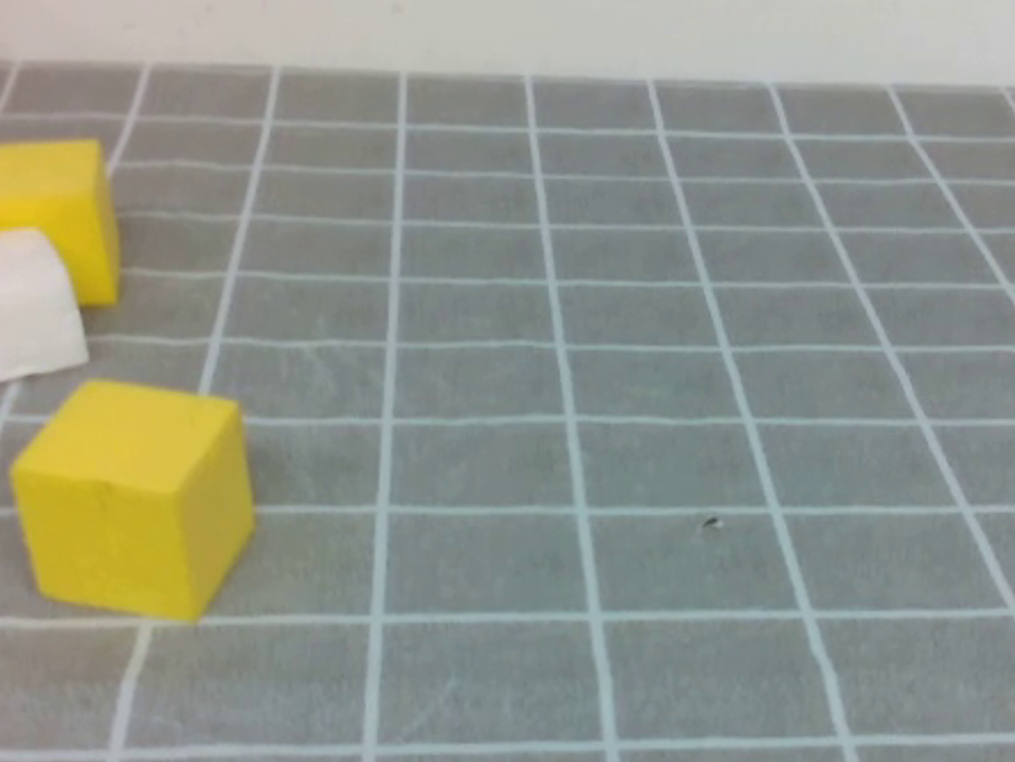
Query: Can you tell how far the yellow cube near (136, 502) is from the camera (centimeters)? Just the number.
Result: 28.1
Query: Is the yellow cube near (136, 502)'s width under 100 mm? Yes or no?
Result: Yes.
